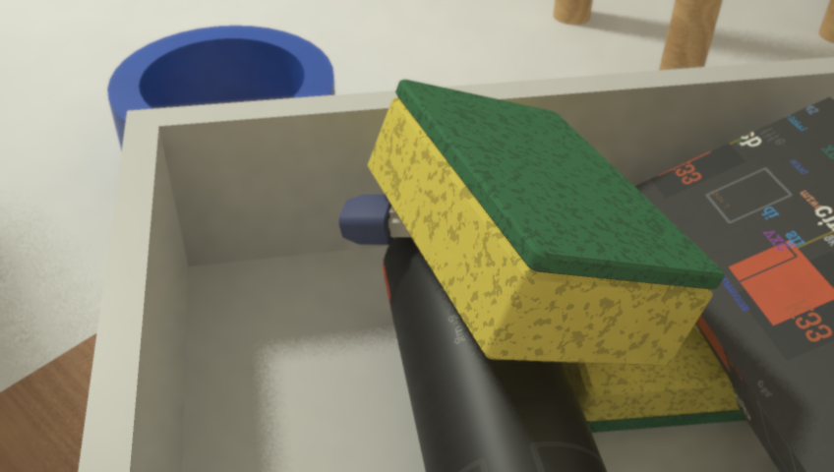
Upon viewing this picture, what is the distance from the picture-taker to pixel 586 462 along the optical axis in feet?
0.797

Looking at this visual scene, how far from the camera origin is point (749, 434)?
310 mm

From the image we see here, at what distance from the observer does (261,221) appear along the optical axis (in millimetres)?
361

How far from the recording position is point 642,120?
14.23 inches

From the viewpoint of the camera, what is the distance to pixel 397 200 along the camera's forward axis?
289mm

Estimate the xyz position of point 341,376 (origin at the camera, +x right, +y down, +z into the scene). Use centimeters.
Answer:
(-2.9, 5.3, 32.6)

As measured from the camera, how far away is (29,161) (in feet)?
1.408

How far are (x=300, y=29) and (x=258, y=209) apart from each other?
0.218 m

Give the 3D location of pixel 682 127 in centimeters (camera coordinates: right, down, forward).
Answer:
(11.3, -4.6, 36.8)

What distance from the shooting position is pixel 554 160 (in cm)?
28.2

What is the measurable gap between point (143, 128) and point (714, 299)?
0.216 metres

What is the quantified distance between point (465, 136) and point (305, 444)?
0.122m

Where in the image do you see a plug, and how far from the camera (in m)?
[371,220], 0.306 m

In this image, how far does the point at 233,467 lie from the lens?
0.968 feet

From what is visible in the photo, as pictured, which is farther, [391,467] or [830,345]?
[391,467]

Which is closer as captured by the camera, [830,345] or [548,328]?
[548,328]

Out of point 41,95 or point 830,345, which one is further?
point 41,95

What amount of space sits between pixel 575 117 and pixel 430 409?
148mm
